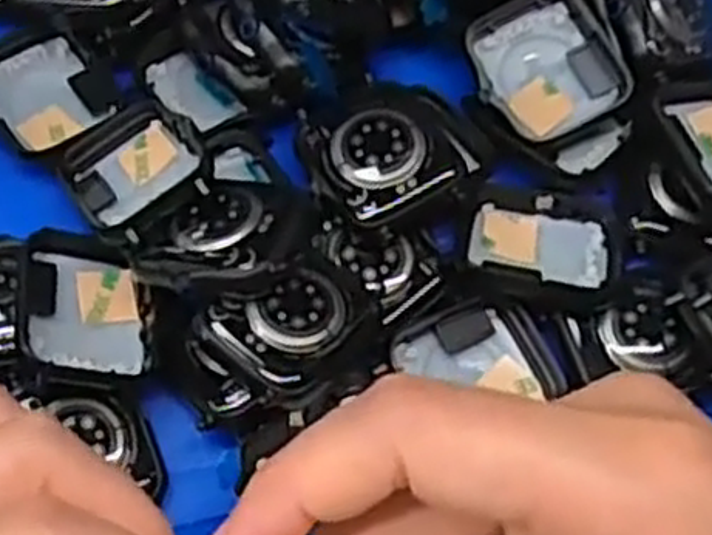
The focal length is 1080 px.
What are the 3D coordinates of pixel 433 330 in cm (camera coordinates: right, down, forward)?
(2.0, 1.6, 28.7)

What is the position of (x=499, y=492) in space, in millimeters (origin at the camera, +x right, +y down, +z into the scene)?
(21, 34, 169)

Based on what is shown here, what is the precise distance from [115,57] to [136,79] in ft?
0.039

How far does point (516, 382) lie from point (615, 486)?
0.406 ft

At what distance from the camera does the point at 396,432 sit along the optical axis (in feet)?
0.555

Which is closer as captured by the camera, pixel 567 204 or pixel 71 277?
pixel 71 277

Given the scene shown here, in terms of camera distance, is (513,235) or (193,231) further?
(513,235)

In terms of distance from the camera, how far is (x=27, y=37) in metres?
0.309

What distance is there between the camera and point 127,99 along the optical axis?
0.304 metres

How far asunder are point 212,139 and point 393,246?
0.058 metres

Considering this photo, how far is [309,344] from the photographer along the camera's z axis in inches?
10.35

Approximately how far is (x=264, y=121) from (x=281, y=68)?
0.050 feet

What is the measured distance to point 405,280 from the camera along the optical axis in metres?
0.290

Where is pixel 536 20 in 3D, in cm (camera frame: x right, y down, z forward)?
(5.1, -7.1, 32.3)

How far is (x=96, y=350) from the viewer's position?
0.266 metres

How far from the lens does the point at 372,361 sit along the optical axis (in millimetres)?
276

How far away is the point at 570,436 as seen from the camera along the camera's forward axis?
0.555 feet

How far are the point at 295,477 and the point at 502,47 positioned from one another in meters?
0.185

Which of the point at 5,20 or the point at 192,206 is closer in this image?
the point at 192,206

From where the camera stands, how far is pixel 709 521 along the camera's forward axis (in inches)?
6.55

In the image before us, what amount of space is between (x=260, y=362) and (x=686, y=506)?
0.387ft
